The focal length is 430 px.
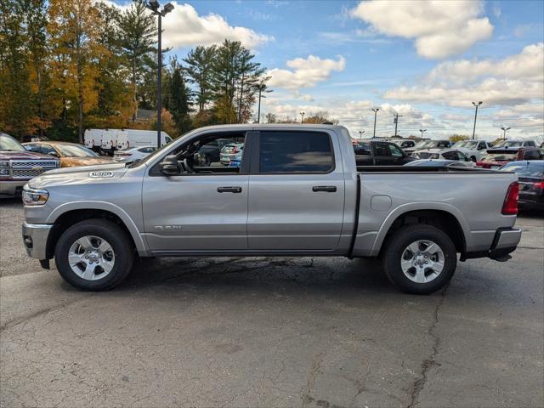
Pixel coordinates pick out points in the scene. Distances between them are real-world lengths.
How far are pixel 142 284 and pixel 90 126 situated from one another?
3265 cm

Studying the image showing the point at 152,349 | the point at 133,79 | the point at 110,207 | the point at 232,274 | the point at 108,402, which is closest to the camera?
the point at 108,402

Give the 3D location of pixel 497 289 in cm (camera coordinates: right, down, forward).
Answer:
(278, 105, 534)

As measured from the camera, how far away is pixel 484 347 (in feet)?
12.4

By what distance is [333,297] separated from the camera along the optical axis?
493 centimetres

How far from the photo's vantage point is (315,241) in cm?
488

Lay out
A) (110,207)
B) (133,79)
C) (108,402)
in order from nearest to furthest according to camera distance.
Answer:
(108,402) → (110,207) → (133,79)

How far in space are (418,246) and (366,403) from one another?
2433 mm

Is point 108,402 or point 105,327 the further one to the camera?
point 105,327

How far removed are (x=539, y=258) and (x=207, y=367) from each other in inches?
233

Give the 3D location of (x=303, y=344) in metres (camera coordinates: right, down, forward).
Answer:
(0.27, 1.21, 3.72)

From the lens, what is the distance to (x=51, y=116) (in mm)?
29641

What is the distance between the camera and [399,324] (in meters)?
4.20

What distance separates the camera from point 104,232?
4797 millimetres

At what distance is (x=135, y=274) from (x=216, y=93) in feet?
185

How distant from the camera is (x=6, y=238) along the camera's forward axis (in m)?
7.37

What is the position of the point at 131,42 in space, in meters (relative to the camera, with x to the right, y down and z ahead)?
(-17.93, -20.53, 55.25)

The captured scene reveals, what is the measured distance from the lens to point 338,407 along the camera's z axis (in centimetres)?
286

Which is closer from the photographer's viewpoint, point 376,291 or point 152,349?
point 152,349

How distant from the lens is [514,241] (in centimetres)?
495

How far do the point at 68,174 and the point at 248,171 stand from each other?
81.8 inches

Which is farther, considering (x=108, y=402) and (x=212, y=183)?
(x=212, y=183)

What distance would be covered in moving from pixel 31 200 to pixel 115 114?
35.0 metres
